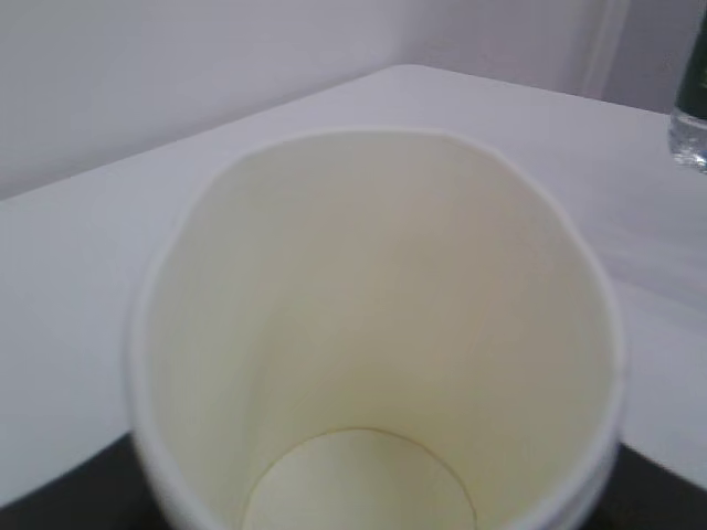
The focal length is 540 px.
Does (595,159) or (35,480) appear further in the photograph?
(595,159)

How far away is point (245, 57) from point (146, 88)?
105 mm

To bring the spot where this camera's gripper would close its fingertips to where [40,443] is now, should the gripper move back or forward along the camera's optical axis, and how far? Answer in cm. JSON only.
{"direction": "forward", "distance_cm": 8.1}

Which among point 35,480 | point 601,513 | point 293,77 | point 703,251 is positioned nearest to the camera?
point 601,513

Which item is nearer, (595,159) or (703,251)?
(703,251)

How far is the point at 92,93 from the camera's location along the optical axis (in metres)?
0.39

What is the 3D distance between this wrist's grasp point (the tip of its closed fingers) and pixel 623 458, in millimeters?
56

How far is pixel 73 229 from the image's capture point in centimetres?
32.4

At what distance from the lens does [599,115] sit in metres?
0.57

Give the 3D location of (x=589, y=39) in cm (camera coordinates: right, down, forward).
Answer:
(58.1, -51.3, 135.2)

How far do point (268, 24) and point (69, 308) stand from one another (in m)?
0.33

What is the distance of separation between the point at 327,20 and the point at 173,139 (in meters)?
0.21

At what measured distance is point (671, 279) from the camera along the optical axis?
1.030ft

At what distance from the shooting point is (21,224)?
0.32 metres

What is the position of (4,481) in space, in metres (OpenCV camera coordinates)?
(-0.120, 0.081, 0.187)

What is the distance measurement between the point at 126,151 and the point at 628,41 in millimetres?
1412

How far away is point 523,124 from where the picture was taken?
53.4 centimetres

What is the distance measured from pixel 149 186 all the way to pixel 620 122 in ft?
1.49

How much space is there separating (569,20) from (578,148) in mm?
833

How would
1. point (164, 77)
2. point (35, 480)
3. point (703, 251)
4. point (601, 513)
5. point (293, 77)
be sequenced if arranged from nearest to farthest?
point (601, 513)
point (35, 480)
point (703, 251)
point (164, 77)
point (293, 77)

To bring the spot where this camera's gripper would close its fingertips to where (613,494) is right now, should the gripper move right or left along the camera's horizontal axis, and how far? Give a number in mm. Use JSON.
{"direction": "right", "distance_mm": 30}

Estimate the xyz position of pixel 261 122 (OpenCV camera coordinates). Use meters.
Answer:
(-0.084, -0.113, 0.494)

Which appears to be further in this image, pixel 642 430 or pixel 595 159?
pixel 595 159

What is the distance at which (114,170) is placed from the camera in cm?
39.0

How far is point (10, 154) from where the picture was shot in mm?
359

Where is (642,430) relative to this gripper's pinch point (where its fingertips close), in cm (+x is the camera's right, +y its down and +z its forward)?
(11.3, 4.2, 9.9)

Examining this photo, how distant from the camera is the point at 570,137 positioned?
1.675ft
